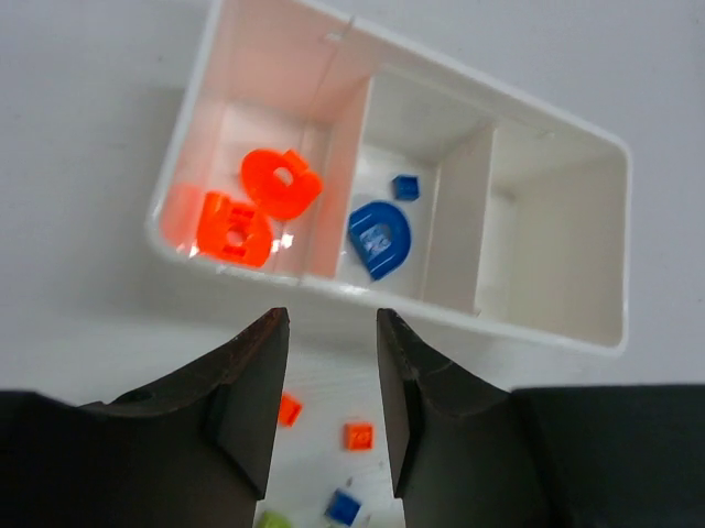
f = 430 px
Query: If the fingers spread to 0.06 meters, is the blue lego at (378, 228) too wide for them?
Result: no
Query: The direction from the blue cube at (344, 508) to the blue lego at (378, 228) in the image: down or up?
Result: up
